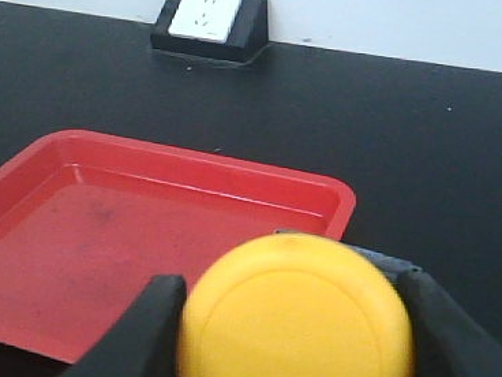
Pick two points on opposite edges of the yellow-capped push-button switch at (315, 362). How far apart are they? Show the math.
Physical span ≈ 3.7 cm
Edges: (178, 362), (412, 362)
Span in pixels = 412 − 178 = 234 px
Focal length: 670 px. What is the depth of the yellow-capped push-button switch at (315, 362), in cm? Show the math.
Distance = focal length × physical span ÷ span in pixels = 670 × 3.7 ÷ 234 = 10.6 cm
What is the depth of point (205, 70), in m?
0.900
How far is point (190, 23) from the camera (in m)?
0.935
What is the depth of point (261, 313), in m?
0.103
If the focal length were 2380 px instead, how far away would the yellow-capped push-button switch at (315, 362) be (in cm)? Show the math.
Distance = focal length × physical span ÷ span in pixels = 2380 × 3.7 ÷ 234 = 37.6 cm
